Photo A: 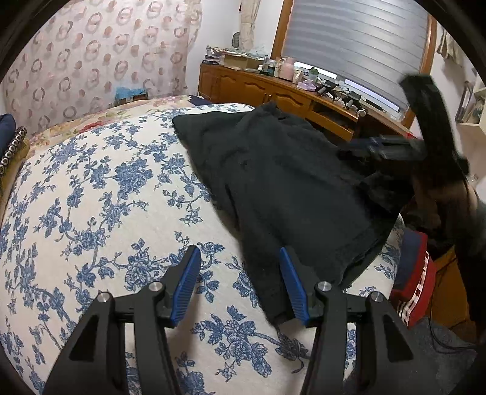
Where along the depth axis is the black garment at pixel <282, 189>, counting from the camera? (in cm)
18 cm
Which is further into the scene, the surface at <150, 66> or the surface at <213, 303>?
The surface at <150, 66>
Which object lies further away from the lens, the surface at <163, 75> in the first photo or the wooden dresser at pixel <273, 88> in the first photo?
The surface at <163, 75> in the first photo
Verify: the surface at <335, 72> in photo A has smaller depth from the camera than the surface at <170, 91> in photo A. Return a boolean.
True
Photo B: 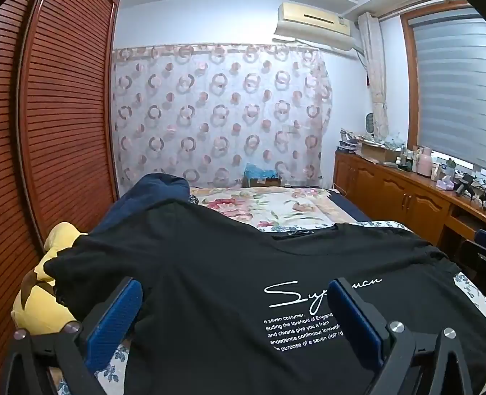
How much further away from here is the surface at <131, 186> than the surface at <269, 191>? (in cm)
51 cm
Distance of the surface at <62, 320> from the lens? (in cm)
16 cm
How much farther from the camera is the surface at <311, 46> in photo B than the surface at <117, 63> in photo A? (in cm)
71 cm
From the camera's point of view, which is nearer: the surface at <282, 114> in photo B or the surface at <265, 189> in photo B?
The surface at <265, 189> in photo B
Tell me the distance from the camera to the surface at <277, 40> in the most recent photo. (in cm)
181 cm
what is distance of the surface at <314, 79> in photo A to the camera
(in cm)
126 cm
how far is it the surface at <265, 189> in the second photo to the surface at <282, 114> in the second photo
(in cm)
94 cm
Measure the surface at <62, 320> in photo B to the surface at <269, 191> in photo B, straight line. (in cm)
146 cm
